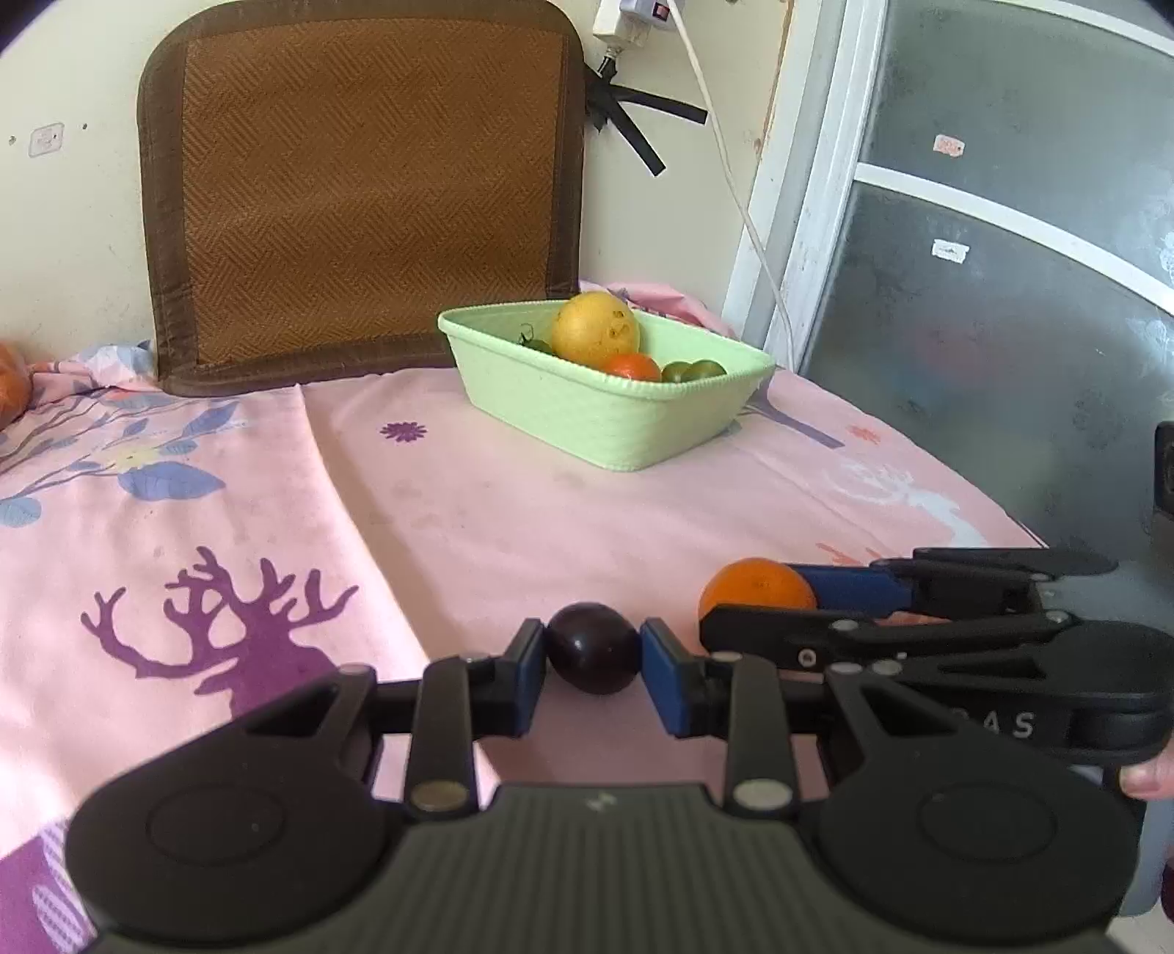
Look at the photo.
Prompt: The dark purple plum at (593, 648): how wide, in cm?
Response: 2.8 cm

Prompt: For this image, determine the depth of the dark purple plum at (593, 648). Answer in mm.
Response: 144 mm

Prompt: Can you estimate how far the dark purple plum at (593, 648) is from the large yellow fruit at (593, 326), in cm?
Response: 27.3 cm

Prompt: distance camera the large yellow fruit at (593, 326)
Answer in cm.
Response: 36.4 cm

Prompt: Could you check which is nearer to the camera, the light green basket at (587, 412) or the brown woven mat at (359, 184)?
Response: the light green basket

